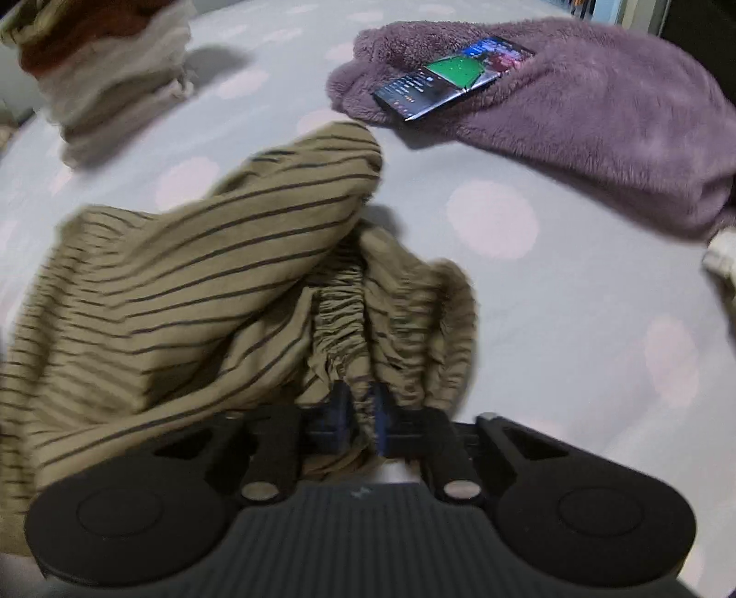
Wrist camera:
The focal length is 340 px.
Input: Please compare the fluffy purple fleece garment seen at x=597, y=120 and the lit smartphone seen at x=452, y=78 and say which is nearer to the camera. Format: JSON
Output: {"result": "fluffy purple fleece garment"}
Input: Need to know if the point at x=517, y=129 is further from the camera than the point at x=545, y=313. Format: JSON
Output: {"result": true}
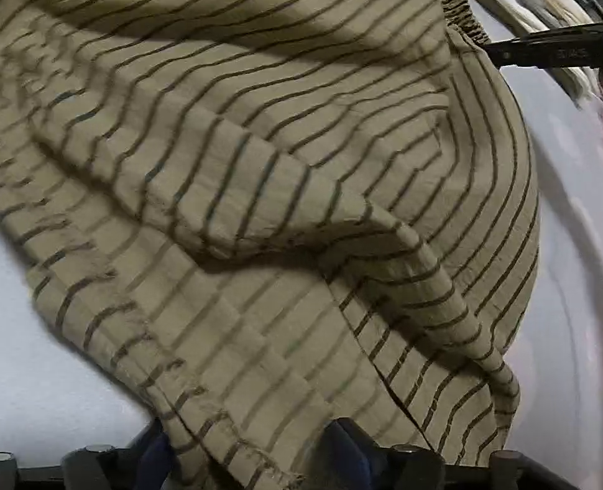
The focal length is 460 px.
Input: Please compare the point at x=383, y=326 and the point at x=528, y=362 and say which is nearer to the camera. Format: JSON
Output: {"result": "point at x=383, y=326"}
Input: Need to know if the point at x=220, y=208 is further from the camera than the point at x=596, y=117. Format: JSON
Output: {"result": false}
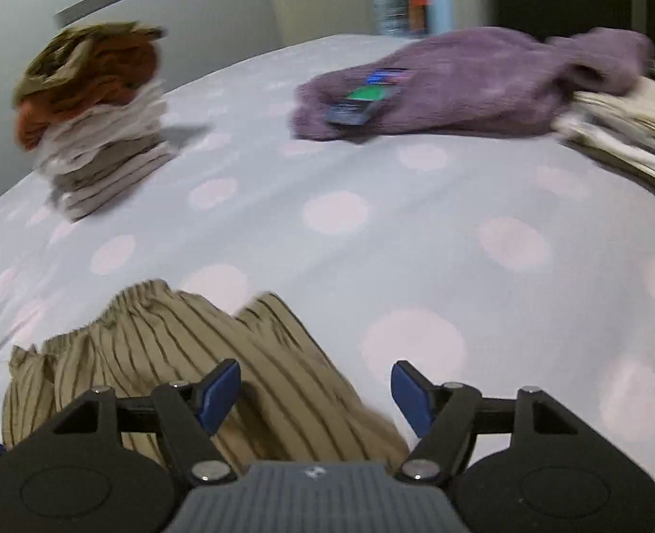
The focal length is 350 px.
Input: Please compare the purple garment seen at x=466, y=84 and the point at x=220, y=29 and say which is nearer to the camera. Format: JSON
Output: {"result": "purple garment seen at x=466, y=84"}
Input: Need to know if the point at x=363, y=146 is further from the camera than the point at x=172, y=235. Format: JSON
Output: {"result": true}
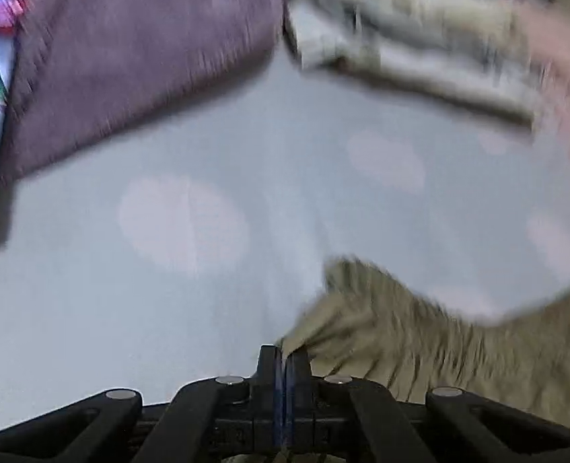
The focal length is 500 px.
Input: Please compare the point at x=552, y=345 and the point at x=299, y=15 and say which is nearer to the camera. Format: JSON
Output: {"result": "point at x=552, y=345"}
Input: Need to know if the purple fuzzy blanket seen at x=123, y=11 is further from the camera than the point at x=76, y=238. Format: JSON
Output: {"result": true}
